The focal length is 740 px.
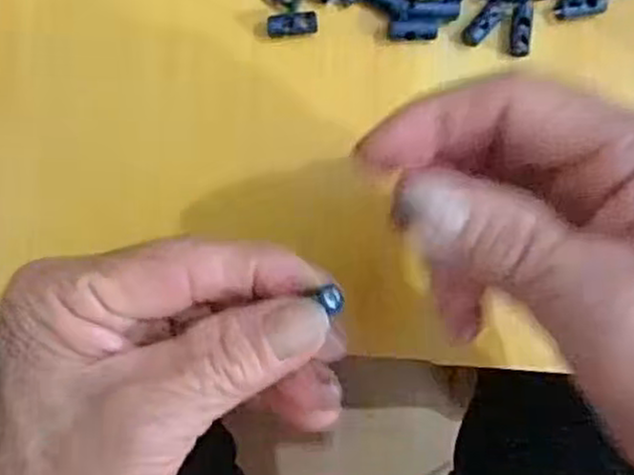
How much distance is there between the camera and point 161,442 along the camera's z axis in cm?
18.1

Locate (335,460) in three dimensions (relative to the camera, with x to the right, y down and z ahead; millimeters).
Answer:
(17, 233, 768)

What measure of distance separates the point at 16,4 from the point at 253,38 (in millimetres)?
87

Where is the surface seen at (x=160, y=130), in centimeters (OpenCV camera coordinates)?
(-5.7, -3.9, 26.4)

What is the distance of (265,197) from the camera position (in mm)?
266

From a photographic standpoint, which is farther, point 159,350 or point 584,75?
point 584,75

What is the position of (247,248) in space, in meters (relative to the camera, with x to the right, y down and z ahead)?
(-0.019, 0.003, 0.198)

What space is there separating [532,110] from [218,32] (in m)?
0.132

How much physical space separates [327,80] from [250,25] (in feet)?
0.116

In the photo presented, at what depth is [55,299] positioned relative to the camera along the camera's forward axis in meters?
0.190

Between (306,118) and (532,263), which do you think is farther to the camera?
(306,118)

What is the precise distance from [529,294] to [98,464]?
0.368 feet

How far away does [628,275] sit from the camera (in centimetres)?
17.2

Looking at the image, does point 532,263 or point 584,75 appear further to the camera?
point 584,75

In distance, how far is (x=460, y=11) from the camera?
28.4 centimetres

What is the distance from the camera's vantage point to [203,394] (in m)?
0.185

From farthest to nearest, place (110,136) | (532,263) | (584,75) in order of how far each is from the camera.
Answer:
(584,75), (110,136), (532,263)

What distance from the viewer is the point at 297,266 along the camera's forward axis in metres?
0.199

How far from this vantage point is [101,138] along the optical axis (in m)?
0.260

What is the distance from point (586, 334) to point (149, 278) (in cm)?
10.8

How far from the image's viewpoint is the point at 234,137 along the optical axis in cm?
26.8

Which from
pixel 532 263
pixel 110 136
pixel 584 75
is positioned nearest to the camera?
pixel 532 263
